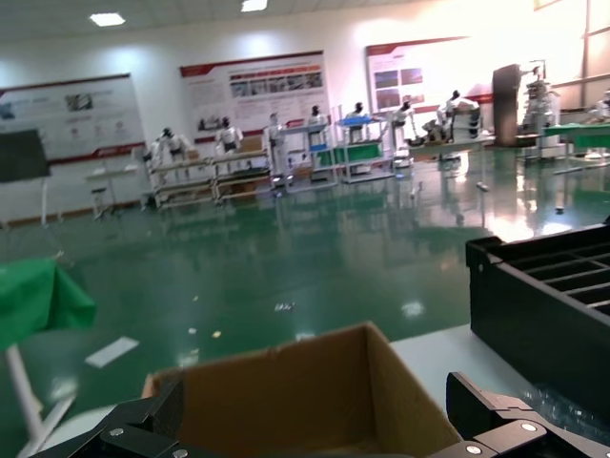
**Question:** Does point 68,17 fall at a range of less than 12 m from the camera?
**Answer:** yep

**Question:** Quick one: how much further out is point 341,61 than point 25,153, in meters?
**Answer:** 1.28

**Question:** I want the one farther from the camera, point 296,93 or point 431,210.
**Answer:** point 296,93

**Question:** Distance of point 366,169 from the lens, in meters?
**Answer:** 7.09

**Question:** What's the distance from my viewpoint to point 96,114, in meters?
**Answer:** 6.51

